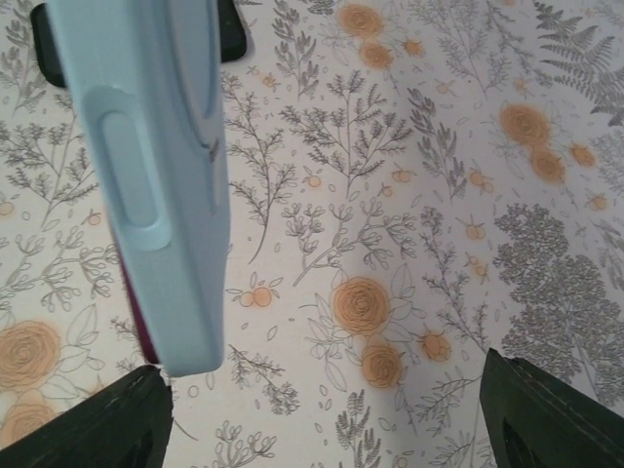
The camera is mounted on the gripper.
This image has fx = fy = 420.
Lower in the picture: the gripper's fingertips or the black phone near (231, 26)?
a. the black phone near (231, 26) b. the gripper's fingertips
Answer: b
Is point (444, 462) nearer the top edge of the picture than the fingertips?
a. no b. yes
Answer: a
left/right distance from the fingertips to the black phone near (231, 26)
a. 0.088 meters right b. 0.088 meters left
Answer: b
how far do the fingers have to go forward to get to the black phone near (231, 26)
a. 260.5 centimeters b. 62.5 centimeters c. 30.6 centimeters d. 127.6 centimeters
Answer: c
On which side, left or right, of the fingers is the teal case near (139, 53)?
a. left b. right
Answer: a
